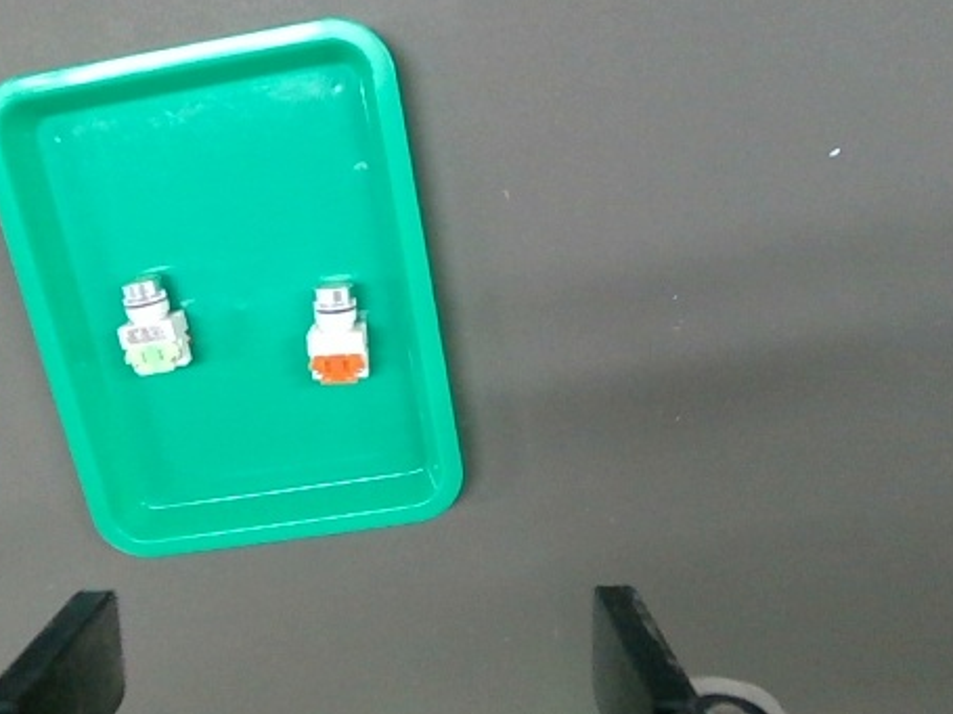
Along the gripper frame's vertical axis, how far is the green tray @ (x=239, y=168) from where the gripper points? Nudge it 13.8 cm up.
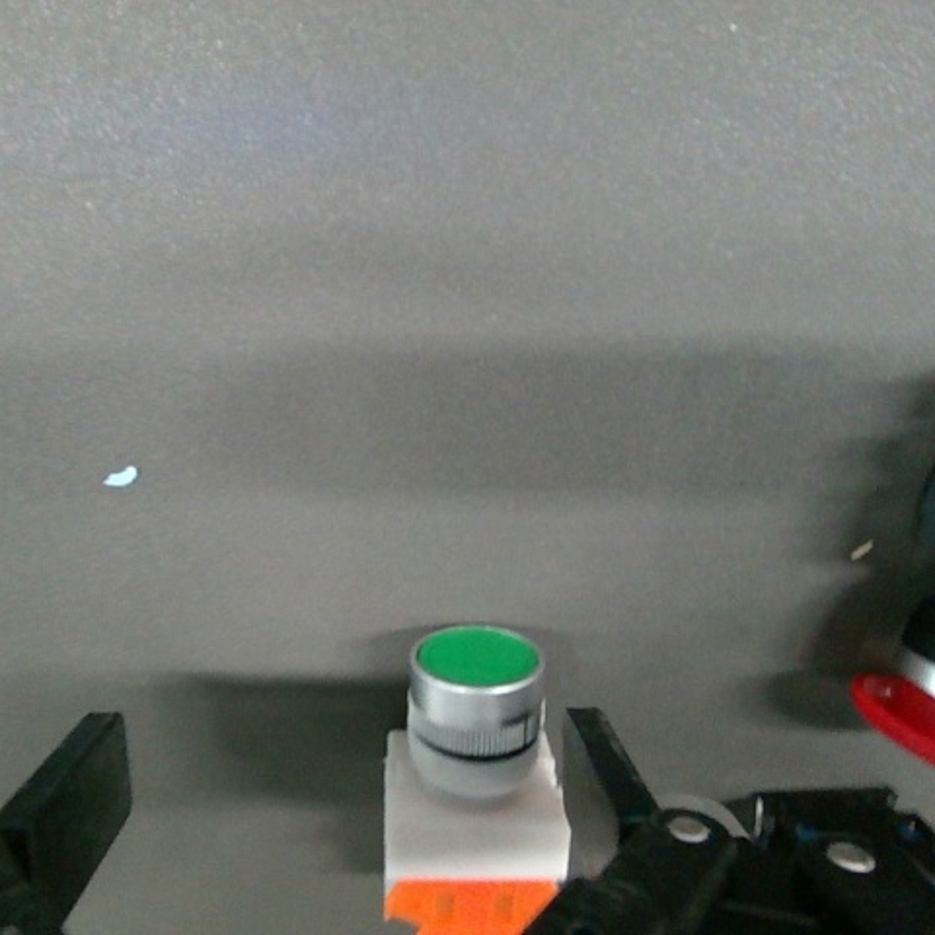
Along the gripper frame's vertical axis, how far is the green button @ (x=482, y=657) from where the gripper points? Nudge it 2.7 cm up.
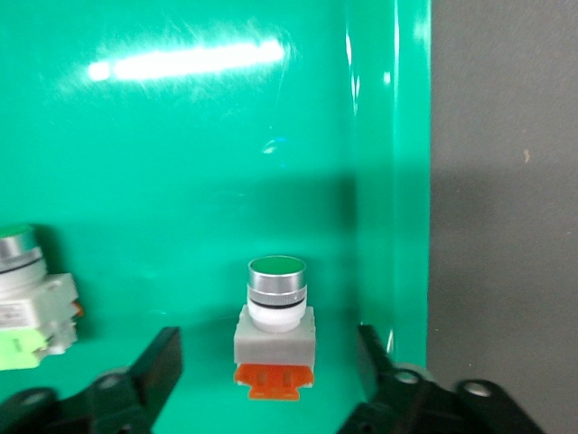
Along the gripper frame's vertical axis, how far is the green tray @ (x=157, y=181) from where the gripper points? Nudge it 8.1 cm up.
